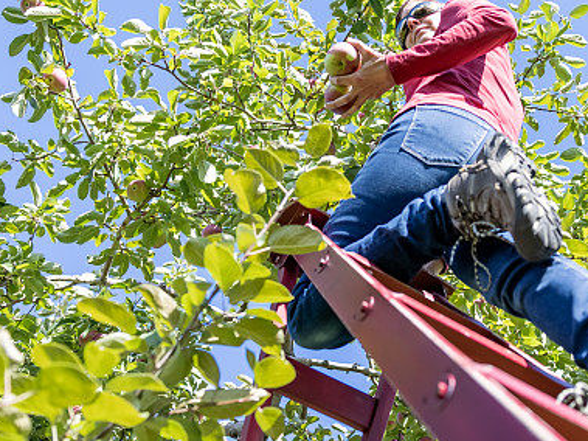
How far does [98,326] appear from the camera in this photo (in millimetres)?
4445

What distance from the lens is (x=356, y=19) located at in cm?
490

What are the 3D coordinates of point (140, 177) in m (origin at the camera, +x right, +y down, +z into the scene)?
(-0.79, -0.22, 4.31)

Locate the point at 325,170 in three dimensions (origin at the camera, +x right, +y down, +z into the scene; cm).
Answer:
(4, -7, 108)

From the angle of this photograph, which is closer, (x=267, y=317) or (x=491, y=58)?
(x=267, y=317)

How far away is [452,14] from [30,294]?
2.79 metres

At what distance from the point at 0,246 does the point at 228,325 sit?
3.56 meters

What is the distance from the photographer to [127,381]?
90 centimetres

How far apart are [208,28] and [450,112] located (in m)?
3.02

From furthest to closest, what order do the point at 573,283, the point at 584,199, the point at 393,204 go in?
the point at 584,199 → the point at 393,204 → the point at 573,283

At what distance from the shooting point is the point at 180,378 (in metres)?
1.08

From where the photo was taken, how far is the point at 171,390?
1.08 m

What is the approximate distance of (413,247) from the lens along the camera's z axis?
179 cm

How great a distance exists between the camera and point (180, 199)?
13.8ft

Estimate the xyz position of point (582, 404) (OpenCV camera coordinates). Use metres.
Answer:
(0.45, 0.29, 1.18)

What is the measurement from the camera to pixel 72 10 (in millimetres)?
4055

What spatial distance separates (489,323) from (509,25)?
7.54ft

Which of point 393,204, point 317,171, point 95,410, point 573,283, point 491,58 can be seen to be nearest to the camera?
point 95,410

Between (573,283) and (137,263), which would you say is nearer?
(573,283)

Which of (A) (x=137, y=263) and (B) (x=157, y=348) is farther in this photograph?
(A) (x=137, y=263)

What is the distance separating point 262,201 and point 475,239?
0.68 meters

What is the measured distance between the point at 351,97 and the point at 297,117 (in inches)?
81.1

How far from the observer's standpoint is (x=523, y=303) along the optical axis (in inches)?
60.3
